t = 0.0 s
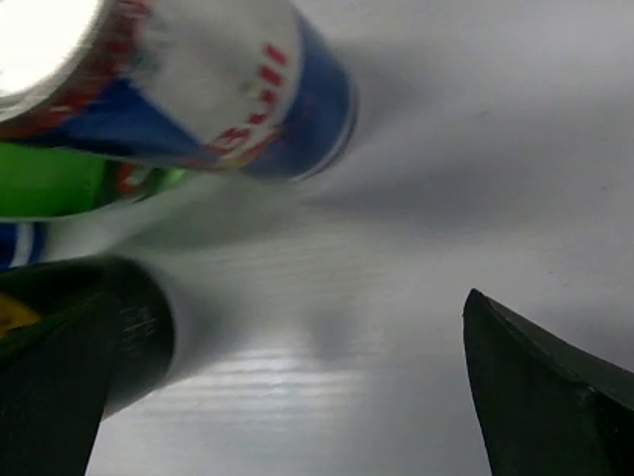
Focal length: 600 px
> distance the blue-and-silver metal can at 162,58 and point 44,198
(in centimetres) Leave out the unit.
11
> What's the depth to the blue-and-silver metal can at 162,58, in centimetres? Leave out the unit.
10
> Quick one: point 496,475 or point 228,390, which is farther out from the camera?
point 228,390
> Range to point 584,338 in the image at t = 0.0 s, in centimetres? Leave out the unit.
18
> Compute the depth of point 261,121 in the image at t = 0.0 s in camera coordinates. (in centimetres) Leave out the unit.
14
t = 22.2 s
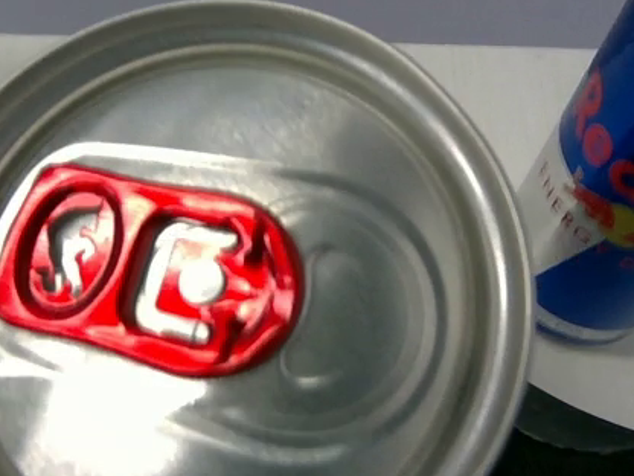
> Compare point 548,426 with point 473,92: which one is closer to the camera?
point 548,426
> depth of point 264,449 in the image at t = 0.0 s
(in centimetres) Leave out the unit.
22
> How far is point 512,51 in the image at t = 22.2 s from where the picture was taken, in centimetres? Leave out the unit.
24
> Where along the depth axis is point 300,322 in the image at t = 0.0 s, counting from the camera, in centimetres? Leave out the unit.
21
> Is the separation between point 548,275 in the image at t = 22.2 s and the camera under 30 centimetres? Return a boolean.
True
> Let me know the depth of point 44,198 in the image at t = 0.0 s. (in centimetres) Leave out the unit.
19
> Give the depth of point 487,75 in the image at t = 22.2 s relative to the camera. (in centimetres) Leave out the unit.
23
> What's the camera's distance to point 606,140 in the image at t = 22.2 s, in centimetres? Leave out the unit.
13
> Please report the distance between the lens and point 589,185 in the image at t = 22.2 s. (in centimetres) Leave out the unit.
13
